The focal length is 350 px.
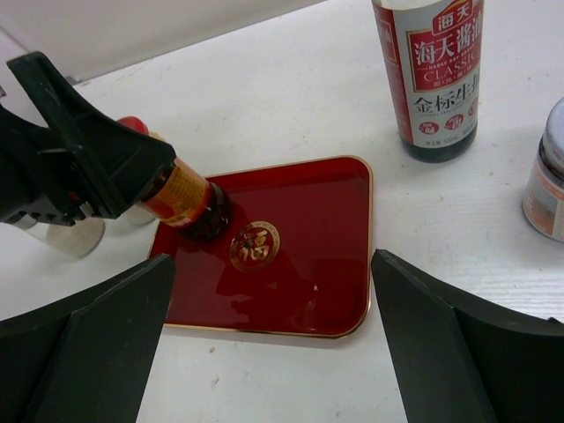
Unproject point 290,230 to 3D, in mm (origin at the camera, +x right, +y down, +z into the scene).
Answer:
(7, 15, 338)

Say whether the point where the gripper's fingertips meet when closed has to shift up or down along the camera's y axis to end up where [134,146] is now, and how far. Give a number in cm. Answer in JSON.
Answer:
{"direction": "up", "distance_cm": 6.8}

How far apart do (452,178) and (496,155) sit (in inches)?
1.58

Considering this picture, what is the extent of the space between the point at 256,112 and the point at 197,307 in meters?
0.252

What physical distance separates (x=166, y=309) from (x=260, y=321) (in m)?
0.179

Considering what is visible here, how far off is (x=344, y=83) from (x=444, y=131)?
172 millimetres

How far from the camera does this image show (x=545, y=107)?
0.294m

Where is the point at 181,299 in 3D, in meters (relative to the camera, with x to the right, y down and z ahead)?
(-0.105, 0.087, 0.354)

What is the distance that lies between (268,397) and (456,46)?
28.4 centimetres

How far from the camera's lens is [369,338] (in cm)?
26.6

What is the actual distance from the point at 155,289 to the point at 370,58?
1.260ft

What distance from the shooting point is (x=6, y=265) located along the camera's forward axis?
0.520 meters

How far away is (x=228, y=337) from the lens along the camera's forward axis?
1.030 feet

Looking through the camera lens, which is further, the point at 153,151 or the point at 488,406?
the point at 153,151

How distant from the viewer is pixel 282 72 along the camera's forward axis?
0.465m

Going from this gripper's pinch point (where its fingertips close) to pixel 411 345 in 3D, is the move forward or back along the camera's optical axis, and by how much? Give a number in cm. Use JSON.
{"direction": "back", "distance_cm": 4.5}

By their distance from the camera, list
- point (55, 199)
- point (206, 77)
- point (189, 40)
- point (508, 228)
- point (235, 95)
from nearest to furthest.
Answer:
point (55, 199) → point (508, 228) → point (235, 95) → point (206, 77) → point (189, 40)

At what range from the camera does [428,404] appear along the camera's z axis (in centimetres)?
9.3

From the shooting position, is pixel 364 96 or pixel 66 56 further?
pixel 66 56

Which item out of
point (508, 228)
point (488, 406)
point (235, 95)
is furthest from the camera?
point (235, 95)

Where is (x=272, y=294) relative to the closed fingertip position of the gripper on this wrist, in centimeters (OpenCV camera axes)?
(-0.5, 5.3, 16.5)

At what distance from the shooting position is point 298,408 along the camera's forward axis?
0.263m

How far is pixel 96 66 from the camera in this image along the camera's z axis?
74.5 centimetres

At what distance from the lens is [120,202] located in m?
0.223

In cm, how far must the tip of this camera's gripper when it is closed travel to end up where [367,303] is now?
14.2

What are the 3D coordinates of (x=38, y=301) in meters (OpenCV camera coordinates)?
(-0.321, 0.114, 0.448)

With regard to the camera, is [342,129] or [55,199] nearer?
[55,199]
